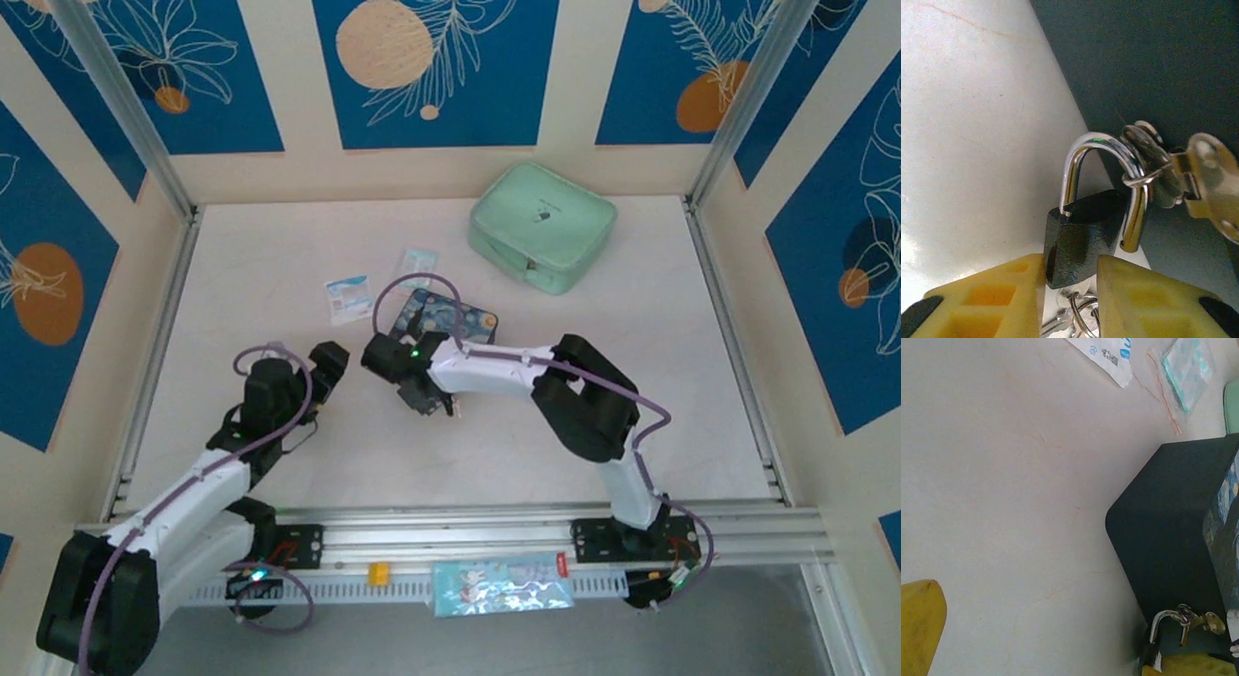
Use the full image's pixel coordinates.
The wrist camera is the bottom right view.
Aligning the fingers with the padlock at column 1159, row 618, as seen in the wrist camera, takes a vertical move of 0.130 m down.
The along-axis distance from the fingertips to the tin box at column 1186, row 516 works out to 0.100 m.
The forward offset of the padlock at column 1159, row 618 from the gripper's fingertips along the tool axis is 0.105 m.
